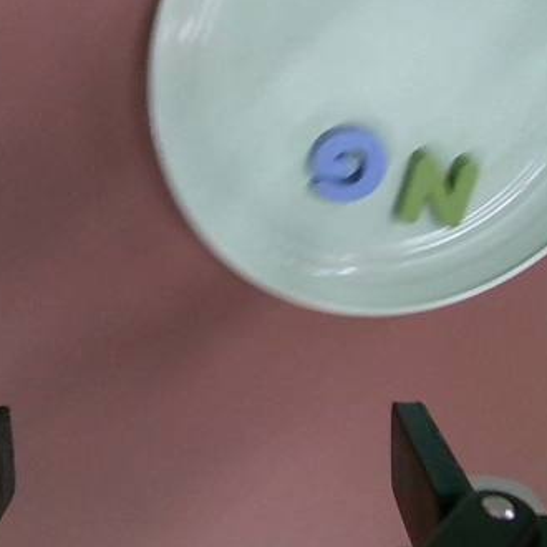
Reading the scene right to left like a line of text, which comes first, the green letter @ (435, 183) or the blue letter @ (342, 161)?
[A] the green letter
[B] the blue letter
A
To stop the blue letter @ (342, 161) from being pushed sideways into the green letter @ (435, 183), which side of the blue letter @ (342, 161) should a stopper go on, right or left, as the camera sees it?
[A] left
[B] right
B
